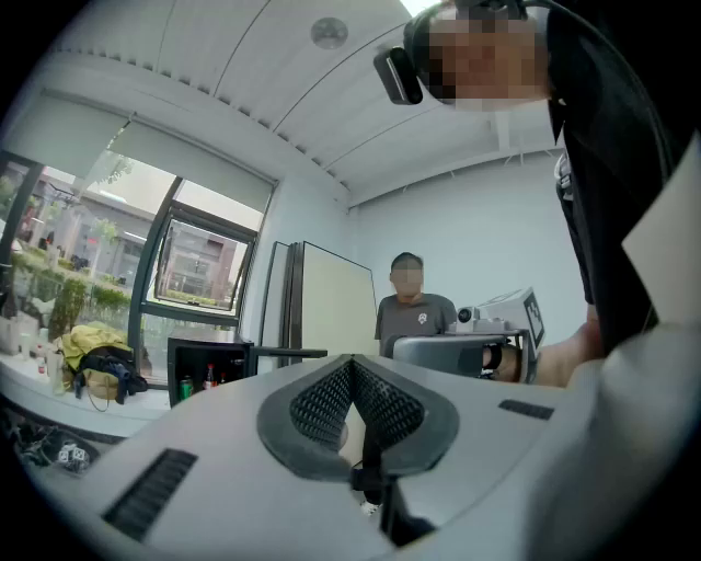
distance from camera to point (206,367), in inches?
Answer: 26.4
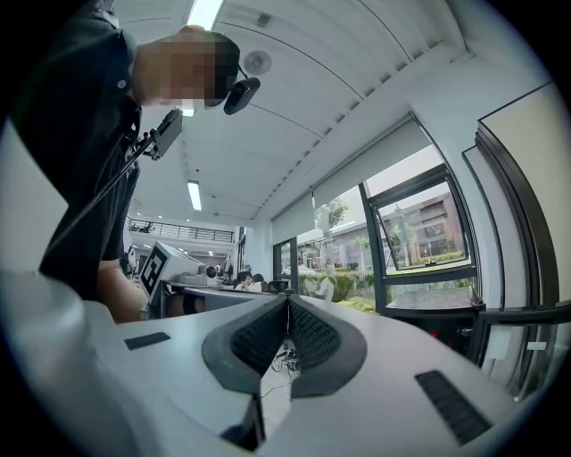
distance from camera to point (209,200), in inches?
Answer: 120.2
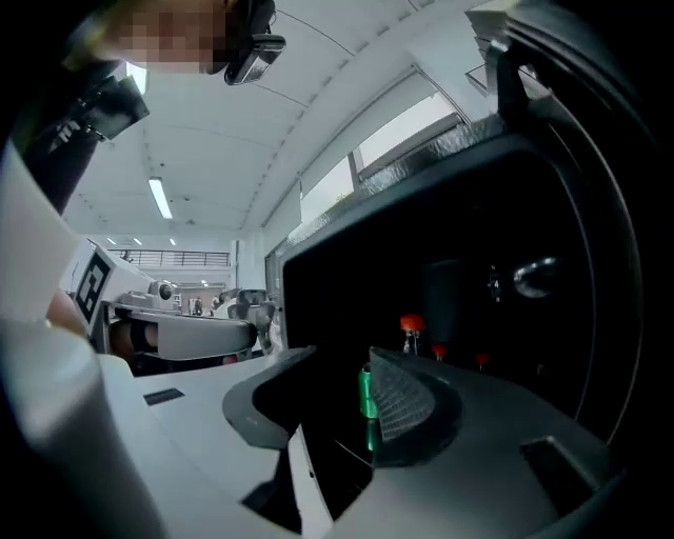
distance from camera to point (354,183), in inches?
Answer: 48.2
